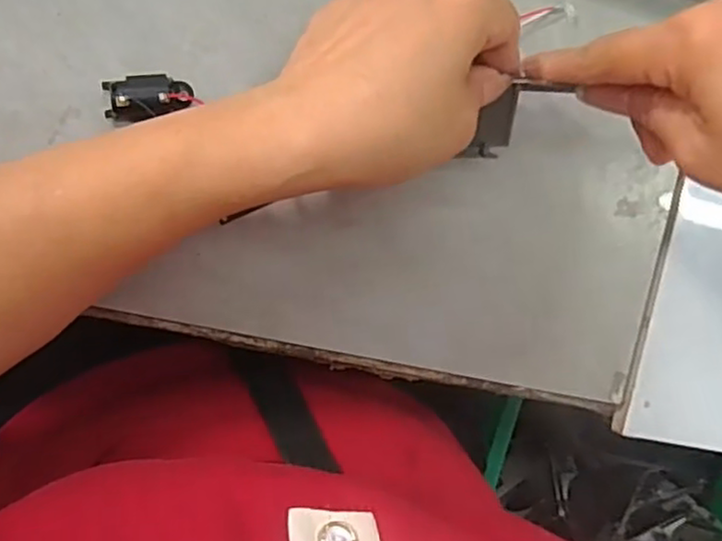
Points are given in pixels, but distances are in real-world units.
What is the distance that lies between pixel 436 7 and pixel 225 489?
180 millimetres

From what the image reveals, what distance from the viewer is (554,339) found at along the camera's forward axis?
0.35 metres

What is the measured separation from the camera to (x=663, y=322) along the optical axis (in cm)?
37.2

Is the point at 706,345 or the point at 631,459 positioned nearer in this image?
the point at 706,345

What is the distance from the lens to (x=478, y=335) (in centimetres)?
34.0

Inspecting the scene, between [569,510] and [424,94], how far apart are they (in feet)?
2.38

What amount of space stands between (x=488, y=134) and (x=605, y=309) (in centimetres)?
11.5

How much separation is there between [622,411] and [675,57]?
196 millimetres

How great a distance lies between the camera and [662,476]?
872mm

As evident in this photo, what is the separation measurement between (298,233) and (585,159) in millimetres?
143

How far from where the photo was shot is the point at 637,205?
1.168 feet

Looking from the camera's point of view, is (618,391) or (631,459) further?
(631,459)

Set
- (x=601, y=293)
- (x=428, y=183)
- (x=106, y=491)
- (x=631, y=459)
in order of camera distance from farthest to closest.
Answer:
1. (x=631, y=459)
2. (x=601, y=293)
3. (x=428, y=183)
4. (x=106, y=491)

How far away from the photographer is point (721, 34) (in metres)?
0.23

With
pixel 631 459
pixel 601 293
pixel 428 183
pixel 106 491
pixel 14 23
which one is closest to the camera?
pixel 106 491

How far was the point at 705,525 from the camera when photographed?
893 mm

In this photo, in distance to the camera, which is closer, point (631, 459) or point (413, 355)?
point (413, 355)

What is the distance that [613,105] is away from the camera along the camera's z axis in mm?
282

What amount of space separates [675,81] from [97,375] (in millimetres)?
297

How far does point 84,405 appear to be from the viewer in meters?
0.34

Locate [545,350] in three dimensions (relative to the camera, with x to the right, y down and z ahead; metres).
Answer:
(0.085, 0.039, 0.352)

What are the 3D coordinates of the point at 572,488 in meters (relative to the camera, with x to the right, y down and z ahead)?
(0.231, 0.249, 0.840)

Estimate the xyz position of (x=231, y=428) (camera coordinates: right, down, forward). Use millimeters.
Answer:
(-63, 75, 317)
